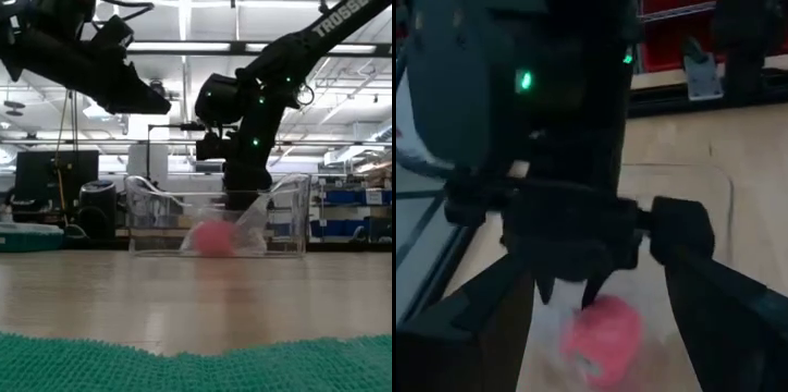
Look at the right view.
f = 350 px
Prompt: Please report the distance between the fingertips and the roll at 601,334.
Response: roughly 0.180 m

